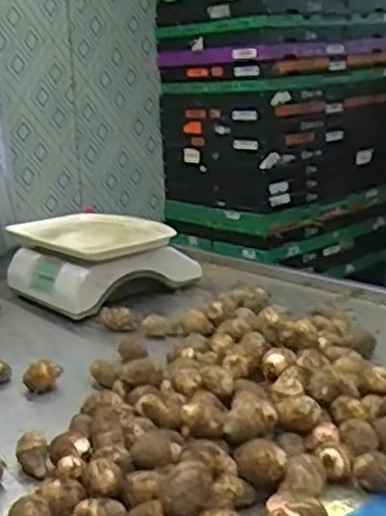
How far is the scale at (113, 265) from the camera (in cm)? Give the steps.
Edge pixels: (10, 288), (192, 258)
Physical size ≈ 33.7 cm
Apparent size = √((192 − 10)² + (288 − 258)²) = 184 px
Focal length ≈ 690 px
Depth = focal length × physical size / apparent size = 690 × 33.7 / 184 = 126.4 cm
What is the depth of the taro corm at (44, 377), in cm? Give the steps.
Edge pixels: (23, 373), (61, 373)
Physical size ≈ 5.0 cm
Apparent size = 61 − 23 = 38 px
Depth = focal length × physical size / apparent size = 690 × 5.0 / 38 = 90.8 cm
